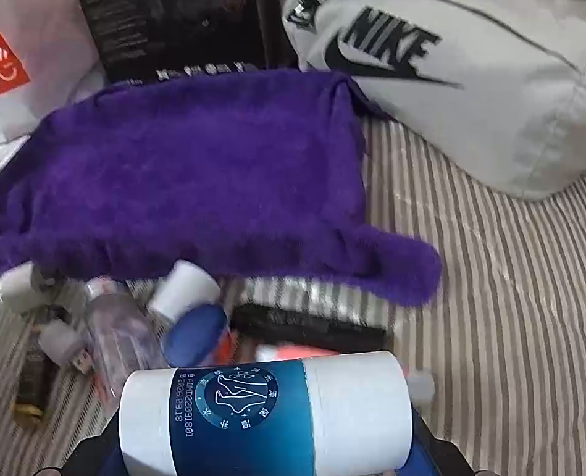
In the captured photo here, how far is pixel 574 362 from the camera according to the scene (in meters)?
0.167

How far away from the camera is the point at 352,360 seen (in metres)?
0.096

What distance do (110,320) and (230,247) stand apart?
0.242ft

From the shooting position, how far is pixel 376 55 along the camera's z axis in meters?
0.279

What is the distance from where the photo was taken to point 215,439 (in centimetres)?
7.8

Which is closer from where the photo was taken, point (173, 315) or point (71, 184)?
point (173, 315)

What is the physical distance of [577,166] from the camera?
0.717 feet

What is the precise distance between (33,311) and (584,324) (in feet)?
1.212

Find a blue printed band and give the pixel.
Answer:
(265, 423)

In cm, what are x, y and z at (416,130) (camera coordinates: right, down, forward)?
(10.2, -9.2, 29.8)

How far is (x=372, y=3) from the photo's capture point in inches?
10.60

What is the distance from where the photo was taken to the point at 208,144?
0.315 meters

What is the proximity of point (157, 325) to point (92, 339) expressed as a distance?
4.2 centimetres

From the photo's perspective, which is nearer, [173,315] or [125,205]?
[173,315]

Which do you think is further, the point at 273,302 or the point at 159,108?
the point at 159,108

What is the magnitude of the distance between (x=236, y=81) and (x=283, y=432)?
32.5cm

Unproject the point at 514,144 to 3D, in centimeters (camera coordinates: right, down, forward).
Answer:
(14.9, -6.9, 22.2)

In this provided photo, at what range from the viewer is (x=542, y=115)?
0.194m
